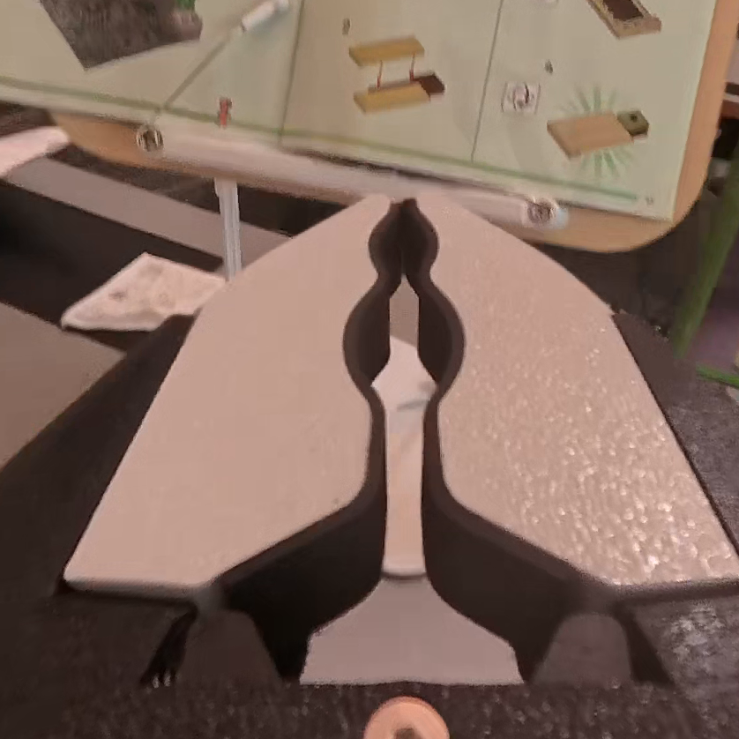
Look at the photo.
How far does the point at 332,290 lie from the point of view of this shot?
Looks like 10.0 cm.

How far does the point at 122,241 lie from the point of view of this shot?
Looks like 58.9 cm.

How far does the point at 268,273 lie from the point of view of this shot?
Looks like 10.4 cm.

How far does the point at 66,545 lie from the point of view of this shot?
Looks like 7.2 cm.

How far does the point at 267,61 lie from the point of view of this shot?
Looks like 32.7 cm.

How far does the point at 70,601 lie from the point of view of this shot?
Looks like 6.9 cm.

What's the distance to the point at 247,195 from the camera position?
Roughly 197.8 cm.

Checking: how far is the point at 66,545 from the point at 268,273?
That's roughly 4.6 cm.

